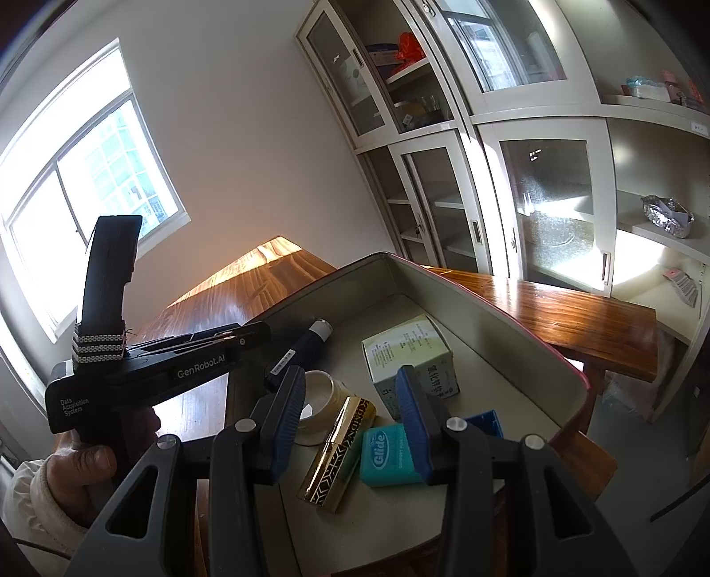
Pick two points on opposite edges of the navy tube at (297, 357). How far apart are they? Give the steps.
Real size ~ 8.9 cm
Edge pixels: (267, 390), (329, 323)
Apparent size = sqrt((329 - 267)**2 + (390 - 323)**2) = 91 px
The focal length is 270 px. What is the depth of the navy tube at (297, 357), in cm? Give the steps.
Depth = focal length * real size / apparent size = 270 * 8.9 / 91 = 26.4 cm
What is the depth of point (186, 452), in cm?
6.3
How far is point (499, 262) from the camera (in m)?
0.94
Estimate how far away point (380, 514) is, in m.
0.12
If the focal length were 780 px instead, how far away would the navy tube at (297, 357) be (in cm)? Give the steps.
Depth = focal length * real size / apparent size = 780 * 8.9 / 91 = 76.3 cm
